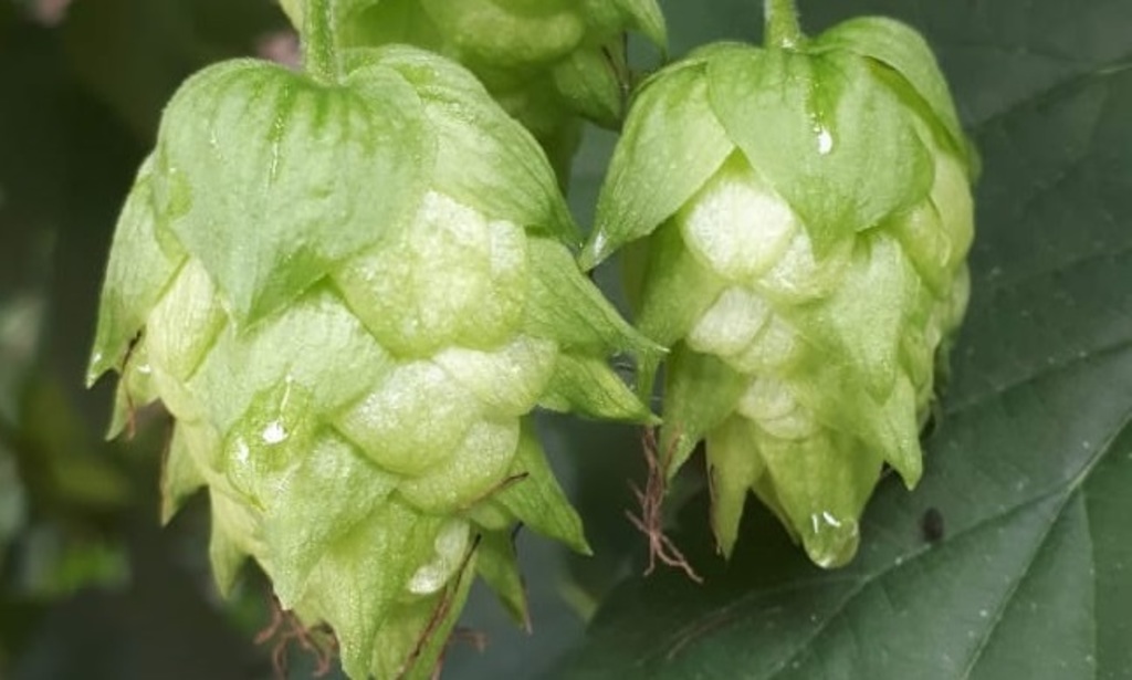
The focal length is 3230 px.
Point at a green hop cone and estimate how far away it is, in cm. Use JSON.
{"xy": [357, 337], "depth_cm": 18.6}
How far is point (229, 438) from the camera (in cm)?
18.7
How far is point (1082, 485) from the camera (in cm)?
22.7
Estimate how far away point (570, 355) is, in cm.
19.6
